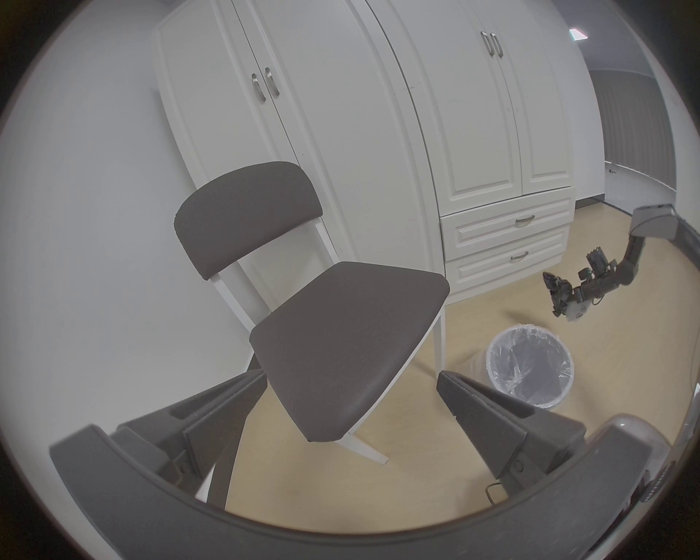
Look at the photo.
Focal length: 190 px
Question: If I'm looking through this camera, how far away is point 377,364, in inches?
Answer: 10.3in

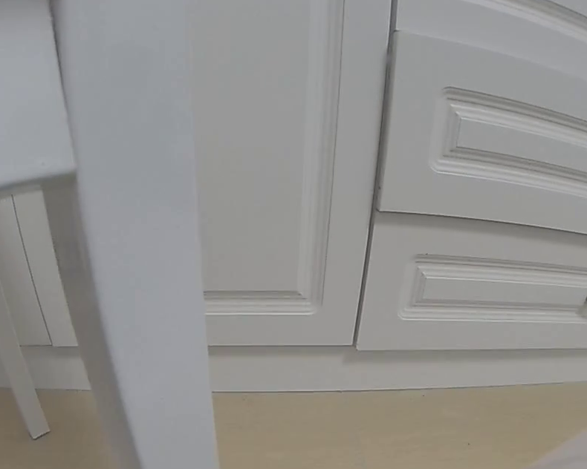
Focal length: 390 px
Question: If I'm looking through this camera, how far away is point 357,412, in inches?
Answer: 18.7in

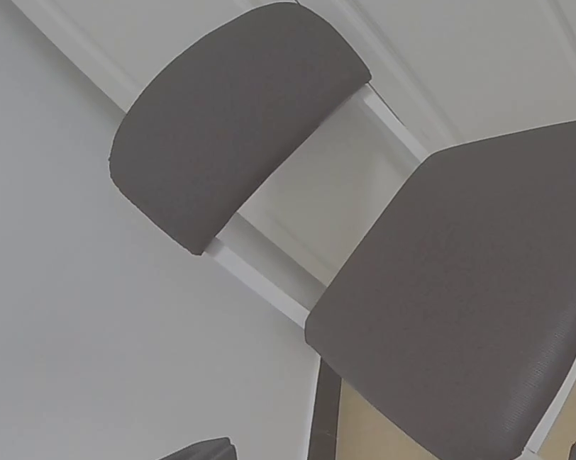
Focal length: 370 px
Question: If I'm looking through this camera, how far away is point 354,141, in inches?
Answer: 27.2in

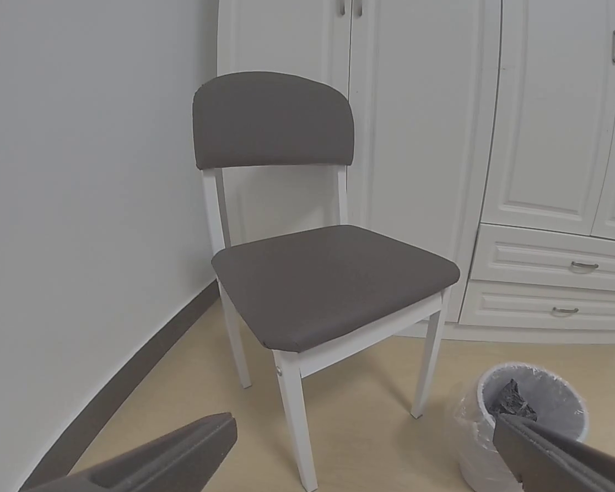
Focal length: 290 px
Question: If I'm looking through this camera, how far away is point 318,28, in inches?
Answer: 27.2in

